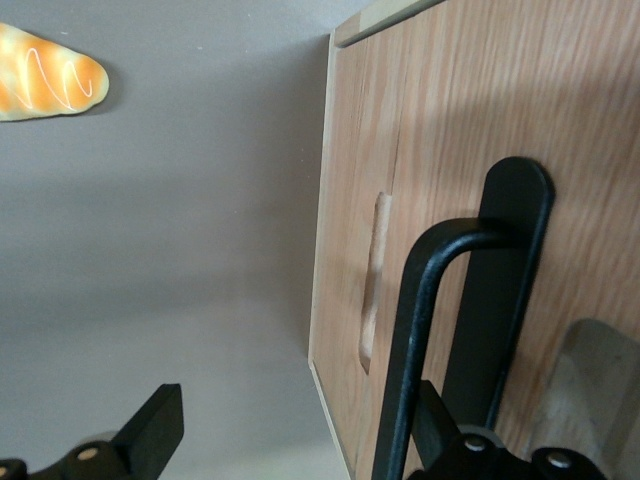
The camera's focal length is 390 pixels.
What distance separates the drawer seen at <440, 129> from the camera? Roughly is fine. Spell it out.
Answer: seventeen centimetres
From the viewpoint of this shot, is the handle seen at <420, 329> under 5 centimetres away? Reply YES or NO.
Answer: NO
From the camera, how far is the point at <178, 221>? Roughly is fine. Spell it out.
Answer: thirty-five centimetres
Work out how far the roll seen at <46, 74> is from the camera's viewpoint. Roughly is fine. Spell it out.
Answer: twenty-seven centimetres
What's the depth of the point at <487, 329> in this frame? Roughly is fine. Spell it out.
Answer: fourteen centimetres
How far apart are the drawer seen at <440, 129> and the handle seen at <420, 329> in real space, point to point? Roughly is fine. Spell it out.
Answer: nine centimetres
What depth would a depth sensor at the camera report for the point at <180, 301>? Roughly is fine. Spell it out.
Answer: thirty-eight centimetres
